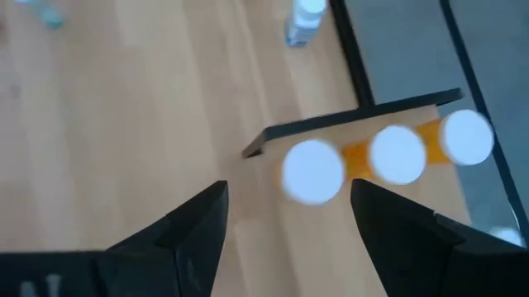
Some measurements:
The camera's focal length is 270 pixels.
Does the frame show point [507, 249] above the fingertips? No.
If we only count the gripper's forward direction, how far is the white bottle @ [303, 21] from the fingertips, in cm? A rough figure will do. That'd be 31 centimeters.
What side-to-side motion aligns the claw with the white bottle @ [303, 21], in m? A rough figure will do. About 0.04 meters to the right, I think.
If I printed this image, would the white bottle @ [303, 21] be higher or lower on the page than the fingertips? In the image, the white bottle @ [303, 21] appears higher than the fingertips.
